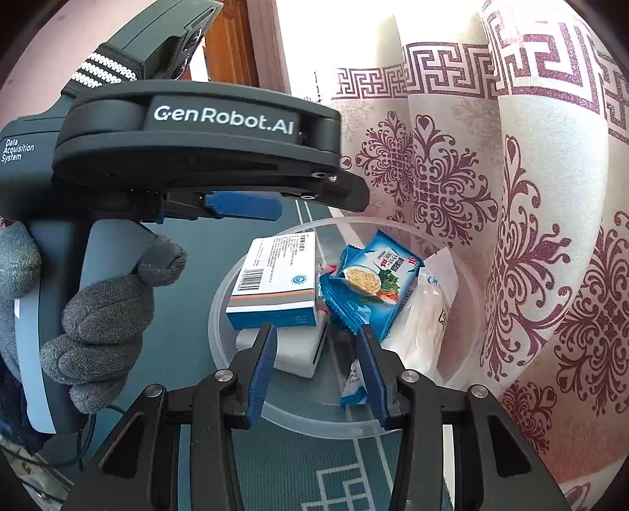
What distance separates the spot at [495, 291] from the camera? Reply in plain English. The spot at [495, 291] is at a depth of 11.7 cm.
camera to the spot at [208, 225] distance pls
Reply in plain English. Relative to the camera, the spot at [208, 225] sits at a depth of 40.0 cm.
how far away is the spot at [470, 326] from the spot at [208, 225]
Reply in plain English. As the crow flies, the spot at [208, 225] to the spot at [470, 326] is 41.2 cm.
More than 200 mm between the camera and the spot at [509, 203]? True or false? False.
